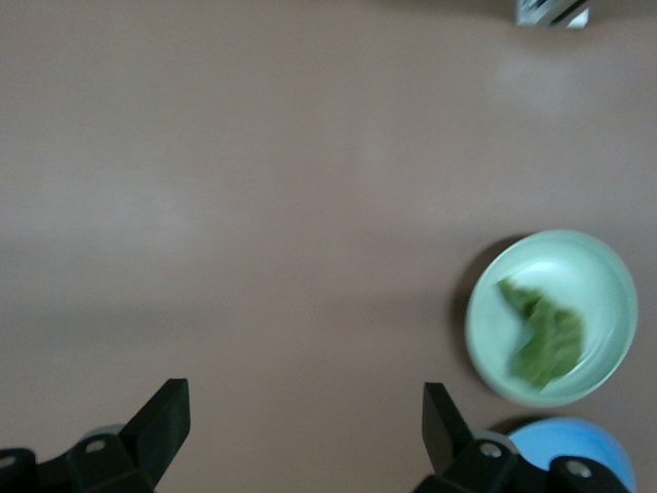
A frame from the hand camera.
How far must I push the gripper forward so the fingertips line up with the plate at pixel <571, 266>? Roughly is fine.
Roughly 30 cm ahead of the tips.
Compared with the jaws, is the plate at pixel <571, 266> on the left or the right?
Right!
